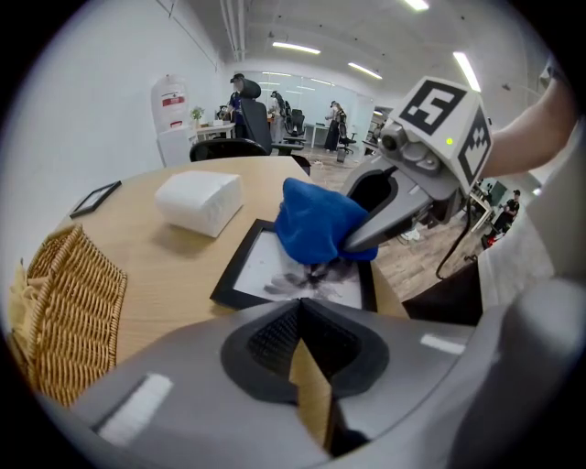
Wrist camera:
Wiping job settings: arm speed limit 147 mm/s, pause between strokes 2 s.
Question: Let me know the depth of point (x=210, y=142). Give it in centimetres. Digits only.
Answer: 51.8

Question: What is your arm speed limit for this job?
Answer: My arm speed limit is 147 mm/s.

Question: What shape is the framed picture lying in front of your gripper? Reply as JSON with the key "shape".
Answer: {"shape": "rectangular"}

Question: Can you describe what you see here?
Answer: A hand-held gripper with black-and-white square markers holds a blue cloth over a black-framed picture on a wooden table, with a wicker basket and a white package nearby and an office-like room behind.

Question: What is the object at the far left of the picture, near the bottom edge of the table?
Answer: a woven wicker basket

